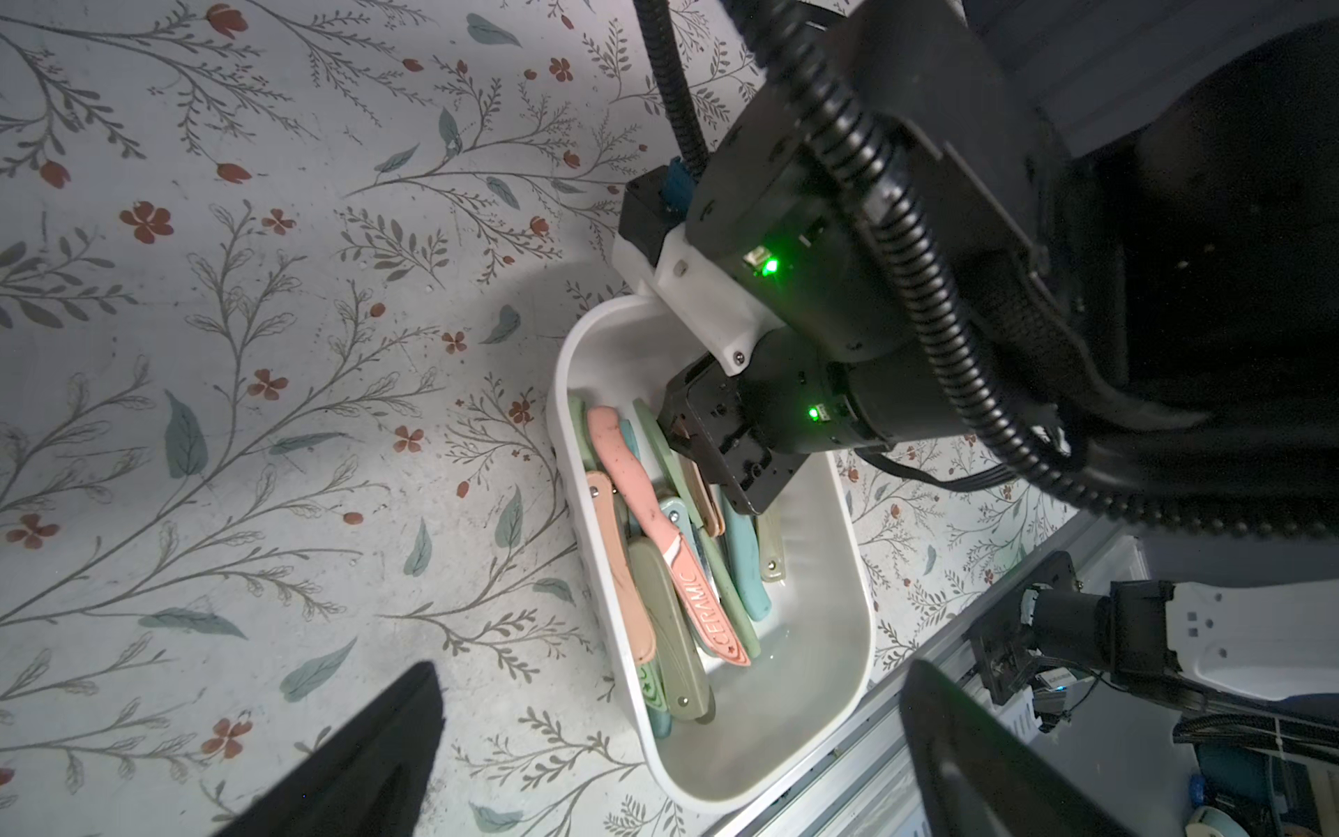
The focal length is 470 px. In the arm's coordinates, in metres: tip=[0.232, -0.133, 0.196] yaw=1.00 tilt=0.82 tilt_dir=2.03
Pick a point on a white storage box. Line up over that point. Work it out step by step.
White storage box: pixel (783, 702)
Going straight down, the gripper lands at: (505, 584)
Error right in the image ≈ 0.167 m
Error up in the image ≈ -0.072 m
Image right, in the arm's axes = (cos(yaw), sin(yaw)) = (cos(1.00), sin(1.00)) = (0.540, 0.841)
Image up, in the arm's axes = (-sin(yaw), cos(yaw)) = (-0.841, 0.540)
Move = error right * image right + error up * image up = 0.167 * (0.540, 0.841) + (-0.072) * (-0.841, 0.540) = (0.151, 0.102) m
New position = tip + move = (0.232, -0.133) + (0.151, 0.102) = (0.383, -0.031) m
Distance to move = sqrt(0.151^2 + 0.102^2) = 0.182 m
Lined up before the move (within 0.02 m)? 0.182 >= 0.02, so no
